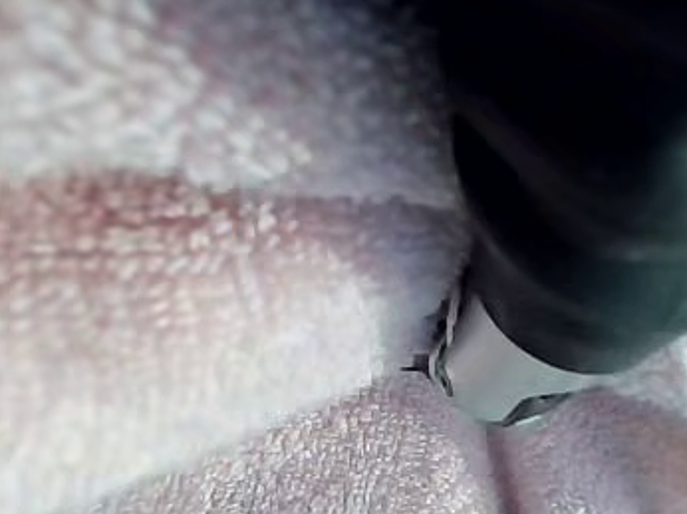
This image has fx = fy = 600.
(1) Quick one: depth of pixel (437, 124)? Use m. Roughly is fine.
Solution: 0.08 meters
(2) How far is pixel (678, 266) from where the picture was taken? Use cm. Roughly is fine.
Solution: 6 centimeters
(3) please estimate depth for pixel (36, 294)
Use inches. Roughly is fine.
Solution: 3 inches
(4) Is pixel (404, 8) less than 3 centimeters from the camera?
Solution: no
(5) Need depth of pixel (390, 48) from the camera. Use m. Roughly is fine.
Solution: 0.07 meters
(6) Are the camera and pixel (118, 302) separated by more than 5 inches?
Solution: no
